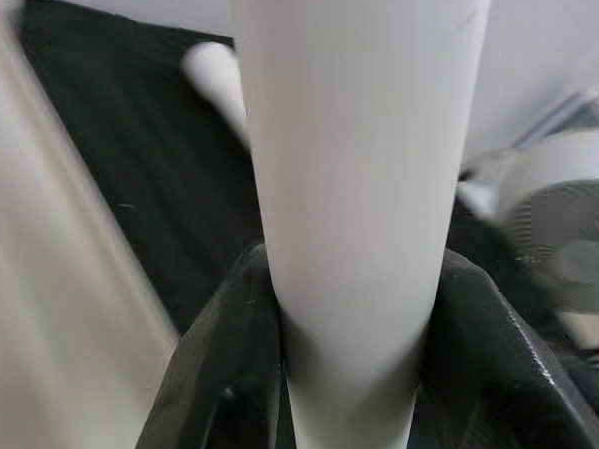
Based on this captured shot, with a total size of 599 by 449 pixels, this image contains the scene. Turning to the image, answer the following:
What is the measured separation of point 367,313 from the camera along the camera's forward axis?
6.1cm

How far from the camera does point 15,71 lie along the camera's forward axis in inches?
10.28

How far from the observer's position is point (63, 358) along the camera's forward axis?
0.598ft

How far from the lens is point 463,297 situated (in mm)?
64

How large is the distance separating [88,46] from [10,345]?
25.4 centimetres

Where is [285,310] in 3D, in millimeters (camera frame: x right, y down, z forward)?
(-2, 15, 68)

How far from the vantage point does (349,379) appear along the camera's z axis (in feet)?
0.225

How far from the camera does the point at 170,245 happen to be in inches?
10.04

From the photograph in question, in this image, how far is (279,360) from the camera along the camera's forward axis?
0.067m

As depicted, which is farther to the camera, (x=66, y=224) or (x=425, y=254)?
(x=66, y=224)

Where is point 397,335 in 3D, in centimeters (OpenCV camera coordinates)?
(1.6, 1.8, 6.5)

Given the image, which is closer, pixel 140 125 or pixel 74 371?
pixel 74 371

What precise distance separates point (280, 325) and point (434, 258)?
0.029 metres

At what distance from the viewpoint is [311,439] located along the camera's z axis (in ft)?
0.274

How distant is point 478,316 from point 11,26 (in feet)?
1.210

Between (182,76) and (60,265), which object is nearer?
(60,265)

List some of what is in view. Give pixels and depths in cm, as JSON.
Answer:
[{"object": "leg", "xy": [357, 187], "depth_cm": 5.5}]

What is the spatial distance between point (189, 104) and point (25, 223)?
0.186 m
